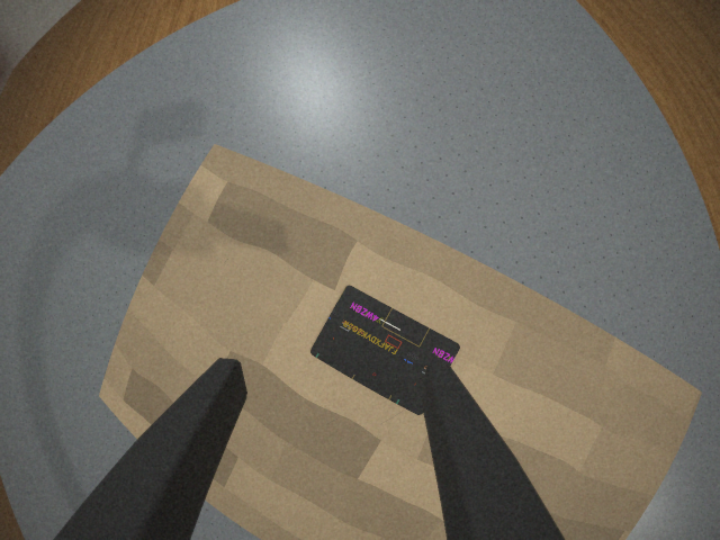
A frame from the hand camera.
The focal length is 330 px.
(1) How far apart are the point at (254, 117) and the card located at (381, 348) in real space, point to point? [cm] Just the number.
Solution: 22.3
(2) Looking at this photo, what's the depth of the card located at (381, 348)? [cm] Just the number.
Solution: 20.7
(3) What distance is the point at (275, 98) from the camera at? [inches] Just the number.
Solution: 10.3
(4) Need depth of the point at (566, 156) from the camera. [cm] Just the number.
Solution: 21.4
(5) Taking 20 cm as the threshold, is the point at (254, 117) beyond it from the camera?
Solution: yes
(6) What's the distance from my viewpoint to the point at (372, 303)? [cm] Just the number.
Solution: 21.3
